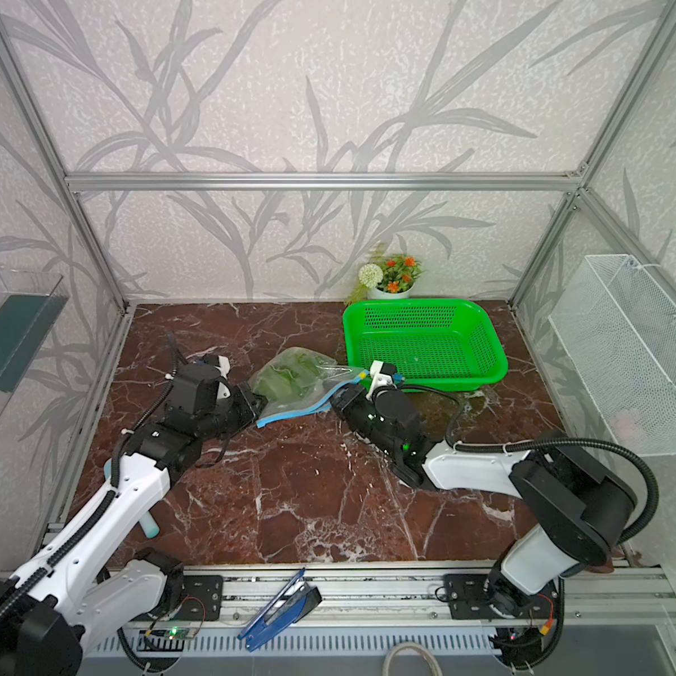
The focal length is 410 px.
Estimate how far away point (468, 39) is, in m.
0.769
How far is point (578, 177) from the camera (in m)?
0.945
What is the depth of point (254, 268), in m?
1.184
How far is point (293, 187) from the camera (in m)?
0.998
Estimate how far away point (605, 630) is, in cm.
73.7
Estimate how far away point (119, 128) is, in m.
0.888
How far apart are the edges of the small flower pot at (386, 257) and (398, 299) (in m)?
0.118
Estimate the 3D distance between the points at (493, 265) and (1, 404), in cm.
118.8
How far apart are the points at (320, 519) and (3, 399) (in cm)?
60.3
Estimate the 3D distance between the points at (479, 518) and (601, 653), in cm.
26.5
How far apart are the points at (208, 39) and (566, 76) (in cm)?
69.9
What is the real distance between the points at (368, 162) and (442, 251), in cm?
34.8
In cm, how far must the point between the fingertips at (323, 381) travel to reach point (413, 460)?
25.3
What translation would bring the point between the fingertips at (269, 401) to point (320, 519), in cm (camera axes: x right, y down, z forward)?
10.0, 24.8, 5.3
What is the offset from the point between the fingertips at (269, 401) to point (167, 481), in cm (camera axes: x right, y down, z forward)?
-11.4, 6.7, -25.1
